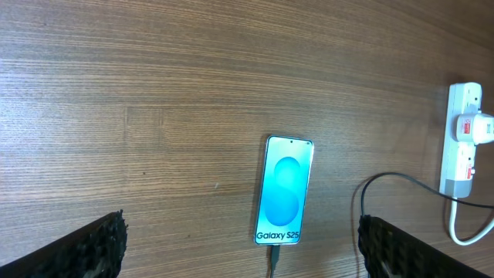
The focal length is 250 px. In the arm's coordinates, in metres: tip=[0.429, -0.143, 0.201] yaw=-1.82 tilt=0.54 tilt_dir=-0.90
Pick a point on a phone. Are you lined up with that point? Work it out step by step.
Phone: pixel (289, 150)
Where the gripper would land: (184, 161)
Gap right in the image ≈ 0.135 m
Gap up in the image ≈ 0.012 m
Image right, in the arm's axes = (cos(yaw), sin(yaw)) = (cos(-1.82), sin(-1.82)) = (-0.247, -0.969)
Image up, in the arm's axes = (-sin(yaw), cos(yaw)) = (0.969, -0.247)
Move = gap right * image right + gap up * image up = 0.135 * (-0.247, -0.969) + 0.012 * (0.969, -0.247) = (-0.022, -0.134) m
Goal = tip + move = (0.429, -0.143) + (-0.022, -0.134) = (0.407, -0.277) m
Distance to move = sqrt((-0.022)^2 + (-0.134)^2) = 0.136 m
Lined up (within 0.02 m)? 0.136 >= 0.02, so no
